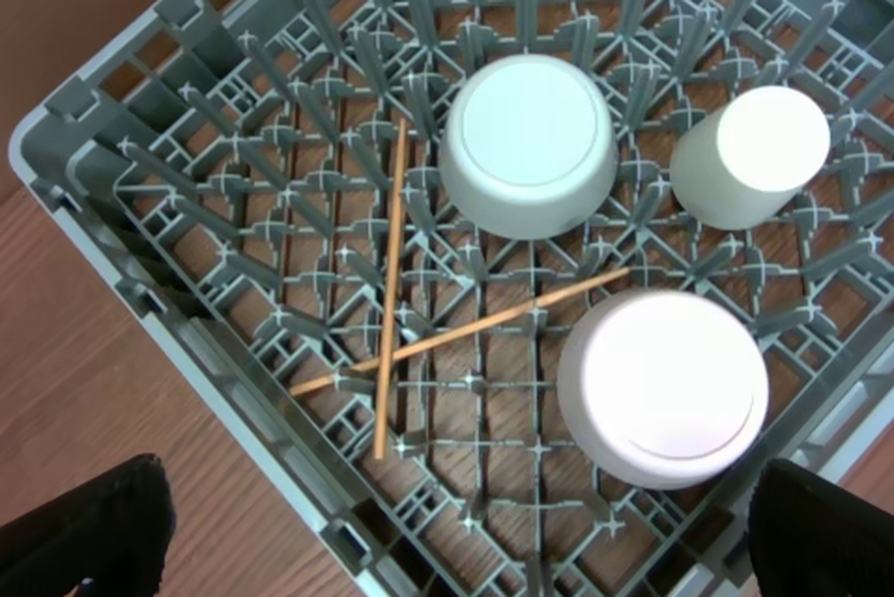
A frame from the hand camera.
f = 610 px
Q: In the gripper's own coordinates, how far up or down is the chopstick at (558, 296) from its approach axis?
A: Down: 10.4 centimeters.
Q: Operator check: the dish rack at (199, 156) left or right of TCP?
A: Left.
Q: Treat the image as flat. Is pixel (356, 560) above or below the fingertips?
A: Below.
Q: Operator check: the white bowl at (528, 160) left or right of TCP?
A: Right.
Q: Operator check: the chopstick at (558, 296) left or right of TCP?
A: Right.
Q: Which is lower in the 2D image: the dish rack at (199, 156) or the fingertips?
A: The fingertips.
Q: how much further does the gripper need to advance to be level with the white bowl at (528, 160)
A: Around 27.8 centimeters.
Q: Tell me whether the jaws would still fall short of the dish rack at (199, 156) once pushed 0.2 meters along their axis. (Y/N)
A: Y.
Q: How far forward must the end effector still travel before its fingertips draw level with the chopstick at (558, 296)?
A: Around 26.8 centimeters.
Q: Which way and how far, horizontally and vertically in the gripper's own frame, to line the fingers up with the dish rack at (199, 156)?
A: Left: 20.4 centimeters; down: 4.5 centimeters.
